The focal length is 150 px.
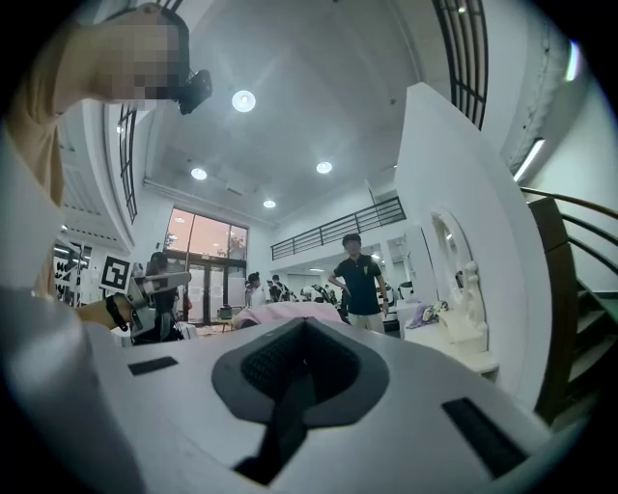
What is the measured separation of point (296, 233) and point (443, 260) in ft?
17.856

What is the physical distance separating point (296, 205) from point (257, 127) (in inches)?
135.11

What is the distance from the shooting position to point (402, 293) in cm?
295.8

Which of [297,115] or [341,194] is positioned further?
[341,194]

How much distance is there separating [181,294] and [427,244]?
6574 millimetres

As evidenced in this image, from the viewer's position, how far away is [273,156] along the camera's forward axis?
14.092 ft

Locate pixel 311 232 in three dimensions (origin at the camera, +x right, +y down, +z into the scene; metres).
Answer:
(0.098, -0.527, 5.579)

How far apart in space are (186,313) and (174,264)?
172.1 cm

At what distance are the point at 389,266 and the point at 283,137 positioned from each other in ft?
15.844

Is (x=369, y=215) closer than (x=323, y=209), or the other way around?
(x=369, y=215)

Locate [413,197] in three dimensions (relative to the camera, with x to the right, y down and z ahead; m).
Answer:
(1.477, -0.683, 1.745)

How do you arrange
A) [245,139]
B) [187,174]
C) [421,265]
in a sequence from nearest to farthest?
[421,265], [245,139], [187,174]

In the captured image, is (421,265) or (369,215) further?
(369,215)

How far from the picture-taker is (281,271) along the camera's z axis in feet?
21.524

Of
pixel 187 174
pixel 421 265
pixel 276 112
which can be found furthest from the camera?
pixel 187 174

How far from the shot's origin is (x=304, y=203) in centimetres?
621.2

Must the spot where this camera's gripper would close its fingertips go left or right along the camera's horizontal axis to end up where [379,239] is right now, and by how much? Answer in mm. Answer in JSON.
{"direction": "right", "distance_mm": 2028}

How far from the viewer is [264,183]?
5182mm

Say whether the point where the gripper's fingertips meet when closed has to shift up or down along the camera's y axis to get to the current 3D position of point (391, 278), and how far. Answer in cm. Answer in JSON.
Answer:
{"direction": "down", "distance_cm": 82.7}

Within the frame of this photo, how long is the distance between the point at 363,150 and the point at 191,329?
6.269 meters

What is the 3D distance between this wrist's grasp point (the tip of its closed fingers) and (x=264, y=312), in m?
0.234

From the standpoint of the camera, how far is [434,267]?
1577mm

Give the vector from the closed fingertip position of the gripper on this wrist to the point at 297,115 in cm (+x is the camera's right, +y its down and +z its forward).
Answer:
(-29.3, -363.1, 310.0)

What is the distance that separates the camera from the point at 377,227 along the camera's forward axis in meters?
4.022

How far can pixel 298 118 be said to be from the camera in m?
3.285

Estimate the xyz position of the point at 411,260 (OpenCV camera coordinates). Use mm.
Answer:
(1552, 231, 1932)

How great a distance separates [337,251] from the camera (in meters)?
4.728
